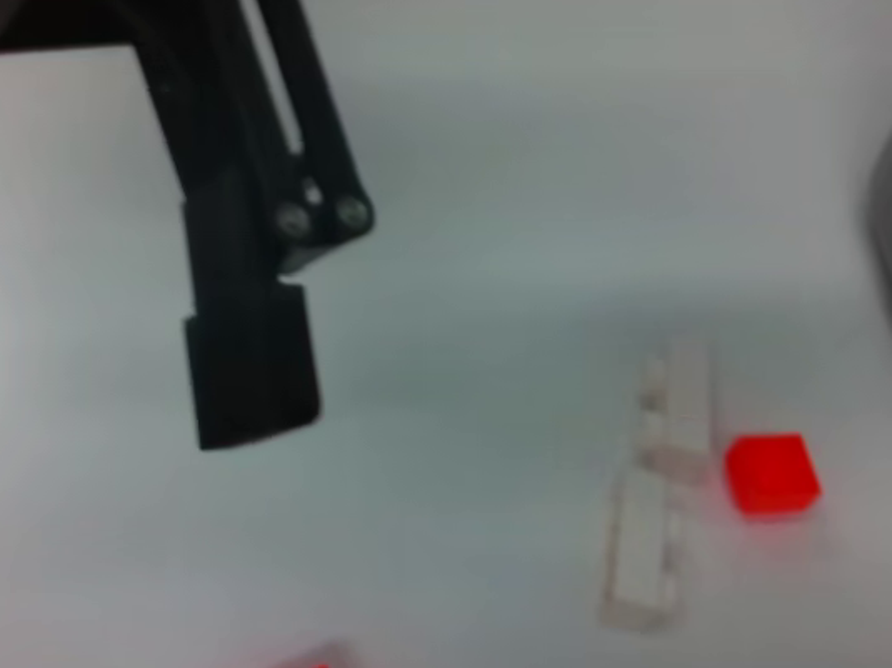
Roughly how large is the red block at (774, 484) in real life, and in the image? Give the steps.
True size ≈ 1.9 cm
Edges: (758, 435), (785, 517)
Size in the image = √((785 − 758)² + (517 − 435)²) = 86 px
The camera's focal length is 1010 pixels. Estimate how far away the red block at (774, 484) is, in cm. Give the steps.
Distance from the camera = focal length × true size ÷ size in the image = 1010 × 1.9 ÷ 86 = 22.3 cm
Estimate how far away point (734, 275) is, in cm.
27.2
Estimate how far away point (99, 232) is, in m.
0.267
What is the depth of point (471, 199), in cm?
28.2
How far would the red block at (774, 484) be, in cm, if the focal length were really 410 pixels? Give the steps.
Distance from the camera = focal length × true size ÷ size in the image = 410 × 1.9 ÷ 86 = 9.1 cm
